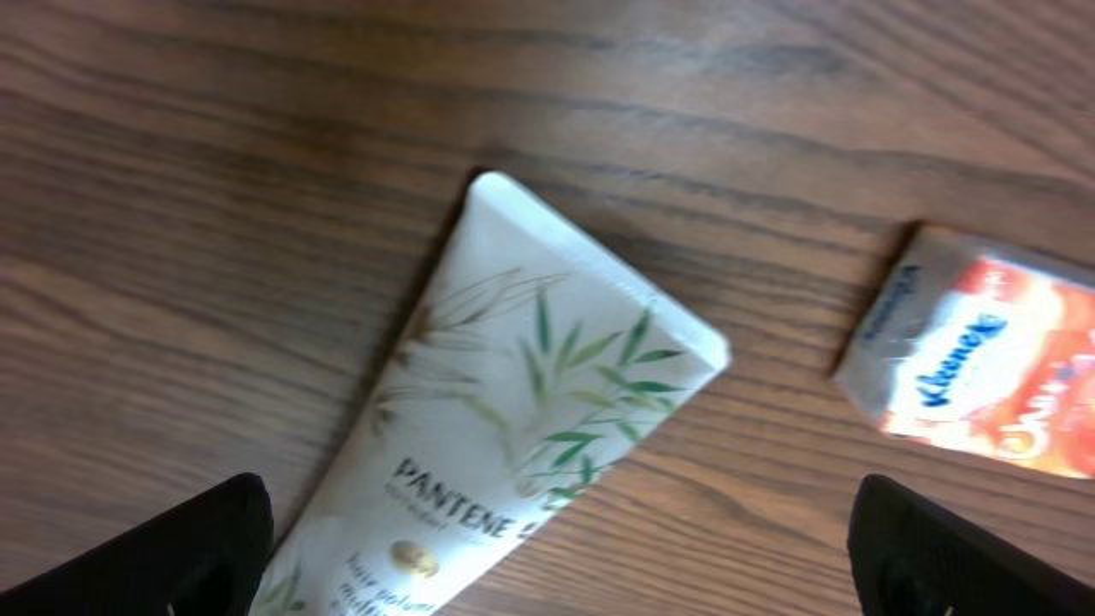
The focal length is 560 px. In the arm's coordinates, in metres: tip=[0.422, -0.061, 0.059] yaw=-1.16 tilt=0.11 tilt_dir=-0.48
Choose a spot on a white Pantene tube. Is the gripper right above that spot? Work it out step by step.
White Pantene tube: at (553, 356)
Where the gripper would land: (531, 387)
Gap right in the image ≈ 0.006 m
Gap up in the image ≈ 0.006 m
Image right, in the arm's axes = (cos(yaw), sin(yaw)) = (cos(-1.16), sin(-1.16)) = (0.399, -0.917)
Image up, in the arm's axes = (-sin(yaw), cos(yaw)) = (0.917, 0.399)
Move = gap right × image right + gap up × image up = 0.006 × (0.399, -0.917) + 0.006 × (0.917, 0.399) = (0.008, -0.003) m
Target = tip + move = (0.422, -0.061) + (0.008, -0.003) = (0.430, -0.064) m
Length of the move = √(0.008² + (-0.003)²) = 0.009 m
Lined up (within 0.02 m)? 0.009 < 0.02, so yes
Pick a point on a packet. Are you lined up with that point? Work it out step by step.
Packet: at (967, 367)
Where the gripper would land: (531, 387)
Gap right in the image ≈ 0.108 m
Gap up in the image ≈ 0.004 m
Image right, in the arm's axes = (cos(yaw), sin(yaw)) = (cos(-1.16), sin(-1.16)) = (0.399, -0.917)
Image up, in the arm's axes = (-sin(yaw), cos(yaw)) = (0.917, 0.399)
Move = gap right × image right + gap up × image up = 0.108 × (0.399, -0.917) + 0.004 × (0.917, 0.399) = (0.047, -0.097) m
Target = tip + move = (0.422, -0.061) + (0.047, -0.097) = (0.469, -0.158) m
Length of the move = √(0.047² + (-0.097)²) = 0.108 m
Lined up (within 0.02 m)? 0.108 ≥ 0.02, so no
